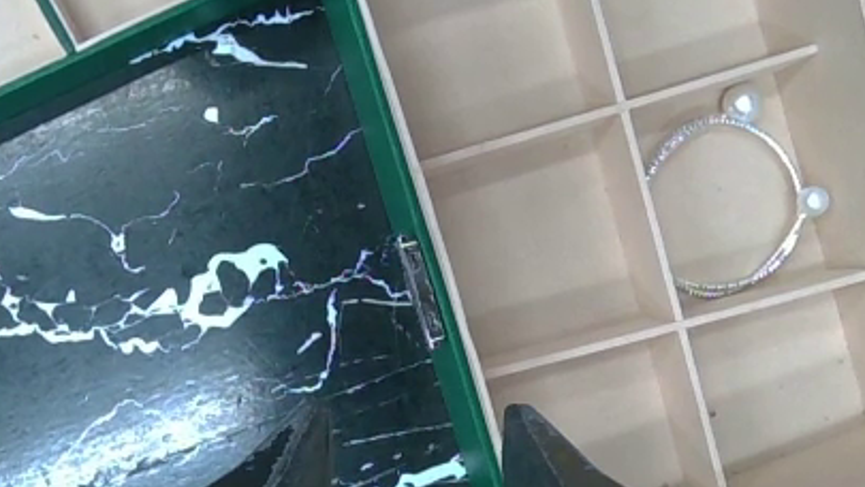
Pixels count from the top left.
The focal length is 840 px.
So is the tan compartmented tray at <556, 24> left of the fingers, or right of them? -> right
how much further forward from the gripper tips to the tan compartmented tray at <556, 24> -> 20.8 centimeters
